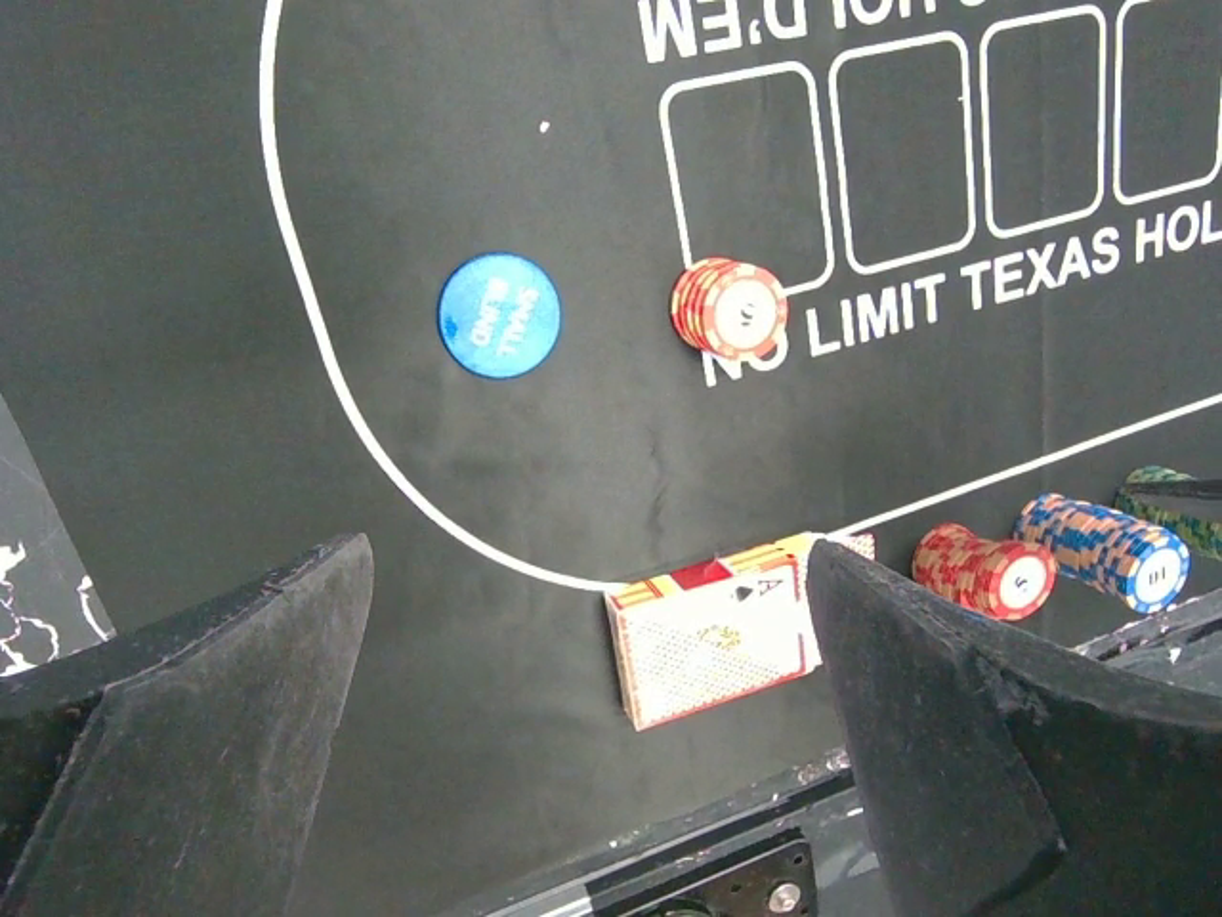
Hey, how wide's the blue disc?
Answer:
1.9 in
How far is the blue disc from me, looking through this camera?
Answer:
11.8 in
